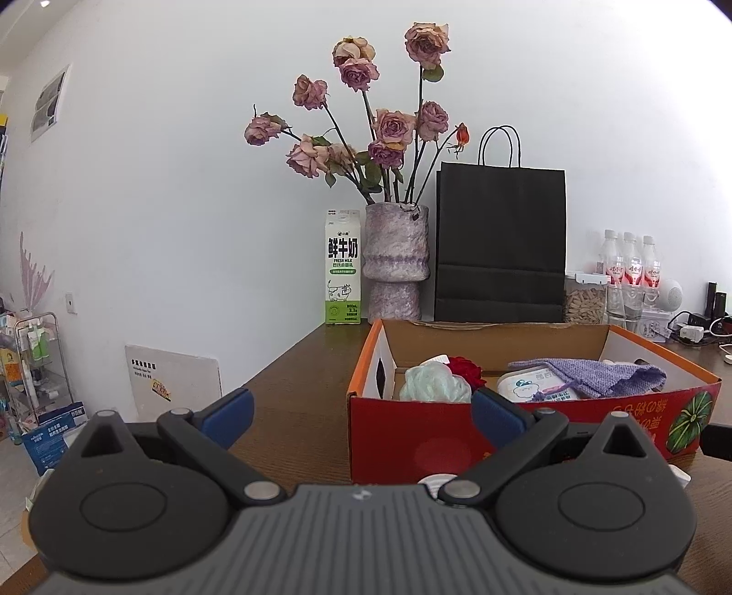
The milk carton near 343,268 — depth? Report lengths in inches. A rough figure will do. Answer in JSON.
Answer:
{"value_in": 27}
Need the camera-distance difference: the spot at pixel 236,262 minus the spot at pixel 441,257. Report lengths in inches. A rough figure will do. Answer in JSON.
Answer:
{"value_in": 8}
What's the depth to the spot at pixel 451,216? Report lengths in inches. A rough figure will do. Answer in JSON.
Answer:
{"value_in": 24}
